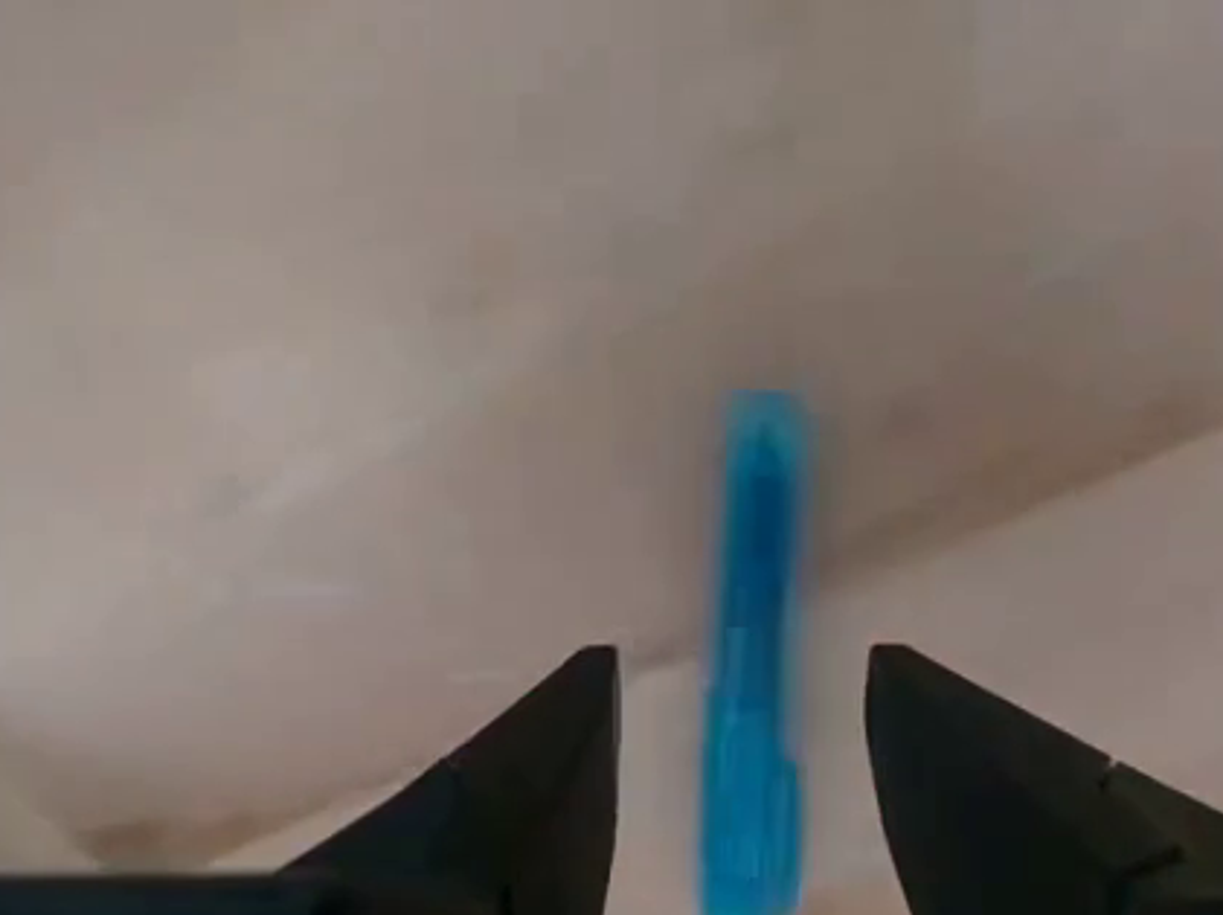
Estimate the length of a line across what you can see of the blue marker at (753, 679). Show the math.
Physical size ~ 1.2 cm
Edge pixels: (709, 678), (793, 680)
Size in the image = sqrt((793 - 709)**2 + (680 - 678)**2) = 84 px
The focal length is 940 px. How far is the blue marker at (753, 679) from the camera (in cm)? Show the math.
Distance = focal length * physical size / size in the image = 940 * 1.2 / 84 = 13.4 cm
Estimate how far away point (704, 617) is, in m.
0.135
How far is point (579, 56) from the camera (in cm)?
10.7
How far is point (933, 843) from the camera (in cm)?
8.6
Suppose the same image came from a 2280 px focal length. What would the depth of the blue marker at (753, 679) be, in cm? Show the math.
Distance = focal length * physical size / size in the image = 2280 * 1.2 / 84 = 32.6 cm
